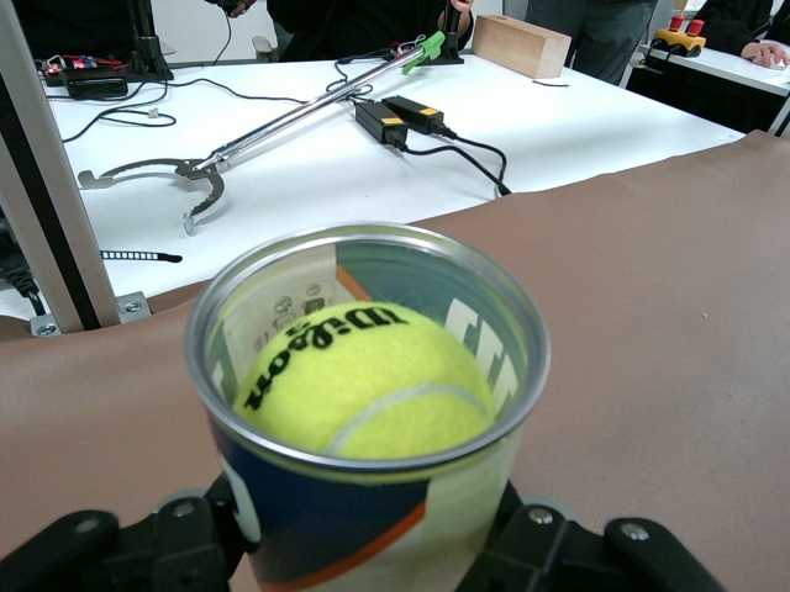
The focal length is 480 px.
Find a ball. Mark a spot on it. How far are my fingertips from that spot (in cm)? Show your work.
Where the fingertips would meet: at (368, 481), depth ≈ 16.4 cm
Ball: at (372, 384), depth ≈ 12.1 cm
Ahead = object depth - fingertip depth = 12.1 - 16.4 = -4.3 cm
Right of the fingertips ≈ 0.4 cm
Down from the fingertips ≈ -4.1 cm
Total distance = √(ahead² + right² + down²) = √((-4.3)² + 0.4² + (-4.1)²) = 6.0 cm
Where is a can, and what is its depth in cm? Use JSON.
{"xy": [372, 495], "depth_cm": 9.1}
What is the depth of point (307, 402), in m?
0.118
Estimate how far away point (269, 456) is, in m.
0.090
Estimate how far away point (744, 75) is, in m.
1.434
